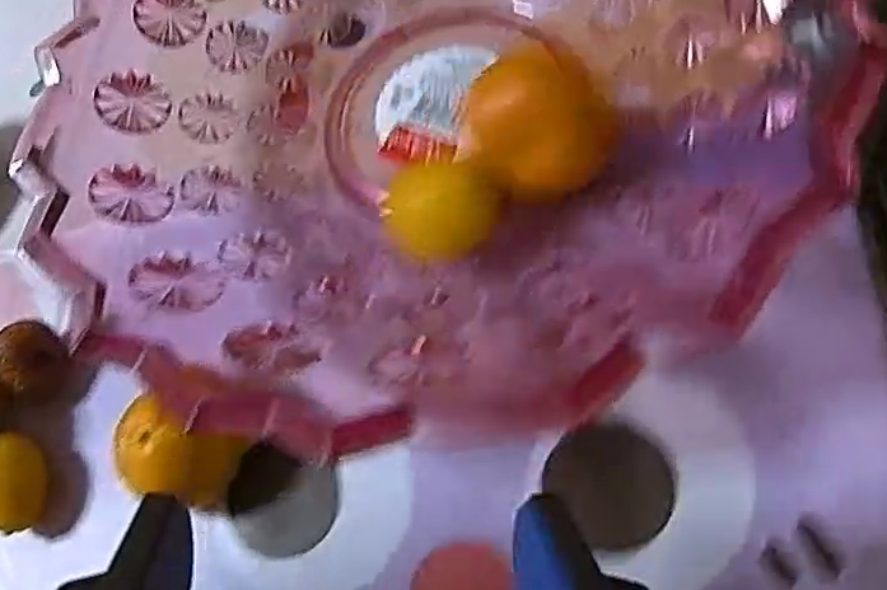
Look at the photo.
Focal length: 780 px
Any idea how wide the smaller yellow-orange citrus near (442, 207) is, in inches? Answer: roughly 1.3in
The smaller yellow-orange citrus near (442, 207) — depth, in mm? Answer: roughly 222mm
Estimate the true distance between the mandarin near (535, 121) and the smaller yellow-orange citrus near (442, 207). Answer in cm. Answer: roughly 3.7cm
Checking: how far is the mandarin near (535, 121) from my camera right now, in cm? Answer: roughly 20.9cm
